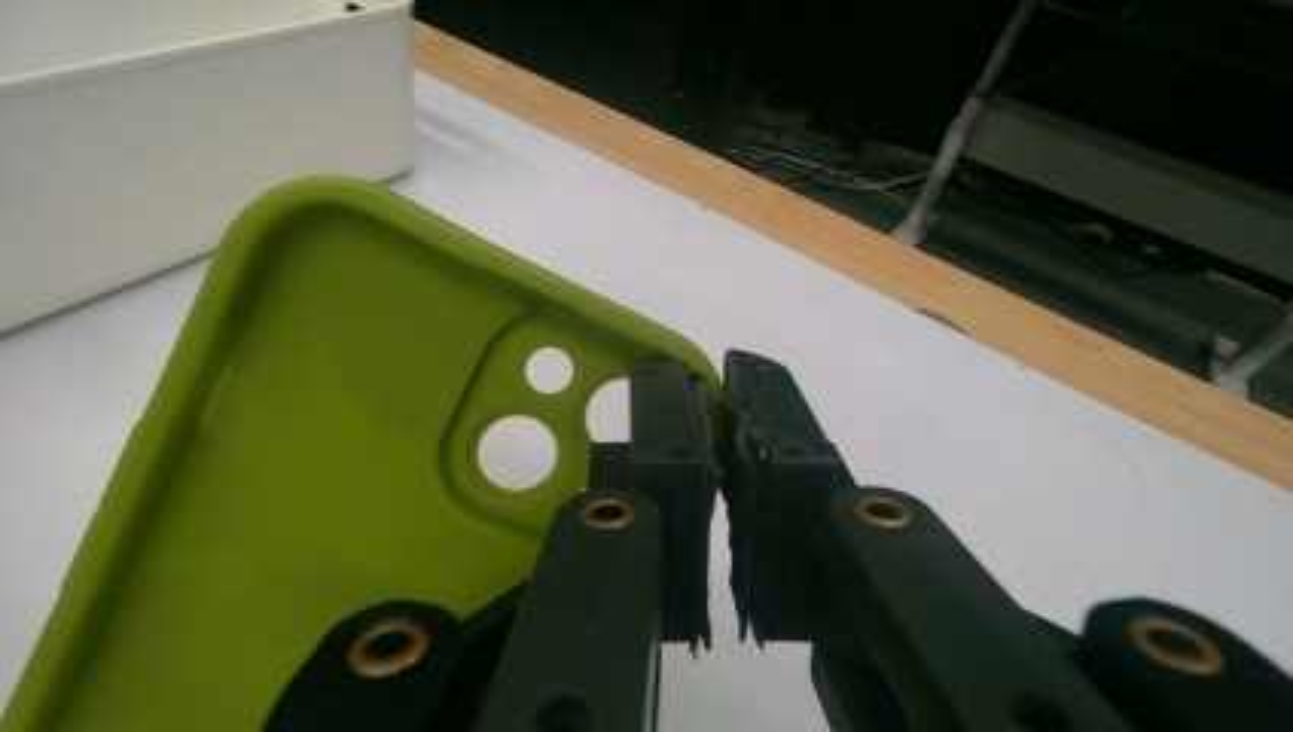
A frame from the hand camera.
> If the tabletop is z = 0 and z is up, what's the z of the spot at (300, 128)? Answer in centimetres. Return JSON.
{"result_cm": 5.0}
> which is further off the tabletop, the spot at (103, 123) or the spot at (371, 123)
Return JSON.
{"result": "spot at (103, 123)"}
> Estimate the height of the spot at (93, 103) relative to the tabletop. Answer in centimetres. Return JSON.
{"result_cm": 8.2}
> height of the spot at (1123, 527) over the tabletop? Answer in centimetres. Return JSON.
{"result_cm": 0.0}
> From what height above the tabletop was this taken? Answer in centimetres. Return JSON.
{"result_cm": 21.4}
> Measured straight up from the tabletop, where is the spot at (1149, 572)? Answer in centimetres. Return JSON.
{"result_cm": 0.0}
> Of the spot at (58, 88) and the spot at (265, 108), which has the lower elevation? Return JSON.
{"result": "spot at (265, 108)"}
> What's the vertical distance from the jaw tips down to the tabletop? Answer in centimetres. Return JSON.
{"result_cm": 13.1}
